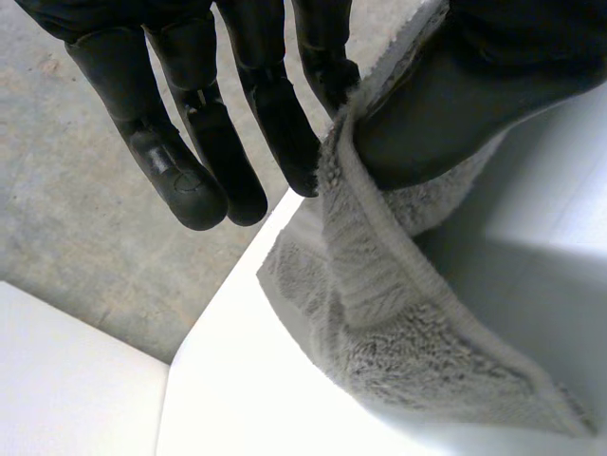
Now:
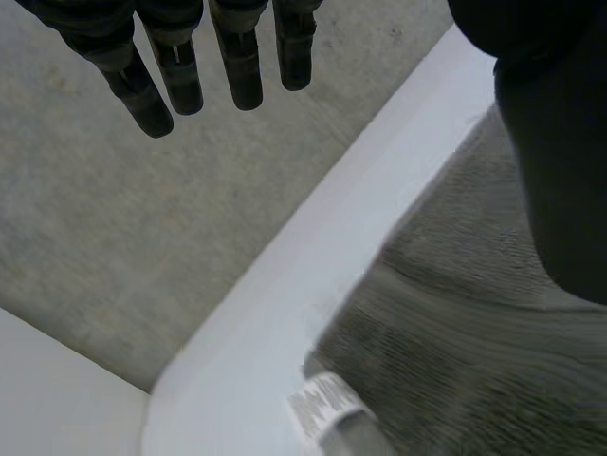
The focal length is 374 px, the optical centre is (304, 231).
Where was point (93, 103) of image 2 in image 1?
[88, 86]
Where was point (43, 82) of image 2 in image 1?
[37, 69]
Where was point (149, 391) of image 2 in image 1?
[170, 363]
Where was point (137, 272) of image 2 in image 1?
[146, 248]
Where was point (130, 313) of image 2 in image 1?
[143, 288]
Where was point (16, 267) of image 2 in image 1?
[32, 251]
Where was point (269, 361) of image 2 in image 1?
[272, 312]
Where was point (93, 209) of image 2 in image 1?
[98, 190]
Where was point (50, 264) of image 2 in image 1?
[63, 246]
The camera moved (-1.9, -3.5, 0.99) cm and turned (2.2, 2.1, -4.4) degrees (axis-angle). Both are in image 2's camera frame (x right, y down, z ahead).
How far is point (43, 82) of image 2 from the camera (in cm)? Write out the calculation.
Same point in image 1: (37, 69)
Lens distortion: small
With the camera's turn undone = (37, 69) rotated by (-2.2, -2.1, 4.4) degrees = (34, 61)
Shift in y = 61 - 82 = -21 px
Pixels from centre = 61 - 231 = -170 px
Depth = (focal length * move down - pixels from centre * move ahead) / shift = (374 * (-3.5) - (-170) * 0.99) / (-21) = (-1309 - (-168.3)) / (-21) = -1140.7 / (-21) = 54.3 cm
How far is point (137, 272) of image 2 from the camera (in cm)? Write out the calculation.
Same point in image 1: (146, 248)
Lens distortion: small
With the camera's turn undone = (146, 248) rotated by (-2.2, -2.1, 4.4) degrees = (128, 250)
Shift in y = 250 - 272 = -22 px
Pixels from centre = 250 - 231 = 19 px
Depth = (focal length * move down - pixels from centre * move ahead) / shift = (374 * (-3.5) - 19 * 0.99) / (-22) = (-1309 - 18.81) / (-22) = -1327.81 / (-22) = 60.4 cm
